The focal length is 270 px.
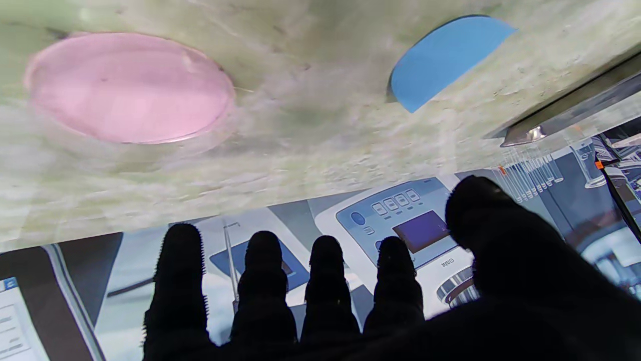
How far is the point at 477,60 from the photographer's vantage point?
0.607 ft

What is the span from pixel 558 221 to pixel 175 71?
43.94 inches

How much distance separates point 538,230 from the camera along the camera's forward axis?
0.06 meters

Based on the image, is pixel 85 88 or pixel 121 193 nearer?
pixel 85 88

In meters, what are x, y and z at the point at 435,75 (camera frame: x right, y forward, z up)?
(0.079, 0.186, 0.072)

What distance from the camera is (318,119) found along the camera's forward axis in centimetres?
21.1

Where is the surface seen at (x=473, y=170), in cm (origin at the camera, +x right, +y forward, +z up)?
(41.1, 72.4, 3.0)

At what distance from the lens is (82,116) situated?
0.445 ft

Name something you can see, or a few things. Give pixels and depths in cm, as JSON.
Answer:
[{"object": "pink culture dish", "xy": [131, 86], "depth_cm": 12.7}]

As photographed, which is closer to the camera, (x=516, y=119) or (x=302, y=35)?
(x=302, y=35)

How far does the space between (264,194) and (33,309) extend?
0.30m

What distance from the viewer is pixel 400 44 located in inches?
6.20

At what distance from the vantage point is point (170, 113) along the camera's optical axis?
0.15 meters

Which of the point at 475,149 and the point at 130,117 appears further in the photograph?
the point at 475,149

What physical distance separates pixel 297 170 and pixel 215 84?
172 mm

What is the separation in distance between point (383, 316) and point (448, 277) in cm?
52.6

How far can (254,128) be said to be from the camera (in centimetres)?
19.7

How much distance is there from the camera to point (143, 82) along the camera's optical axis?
127 mm
